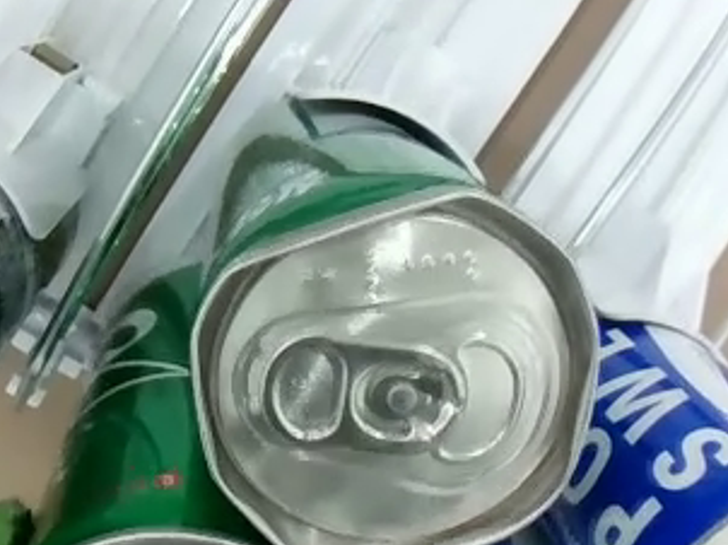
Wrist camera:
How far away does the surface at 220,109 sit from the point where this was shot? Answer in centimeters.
Around 22.0 centimeters

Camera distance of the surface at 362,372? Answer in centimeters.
Around 10.2 centimeters

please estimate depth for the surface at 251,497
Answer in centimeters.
Around 10.4 centimeters

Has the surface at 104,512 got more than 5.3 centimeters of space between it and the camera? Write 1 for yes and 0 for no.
1

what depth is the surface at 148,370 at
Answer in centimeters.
Around 14.6 centimeters

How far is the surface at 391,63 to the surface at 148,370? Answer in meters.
Around 0.114 meters

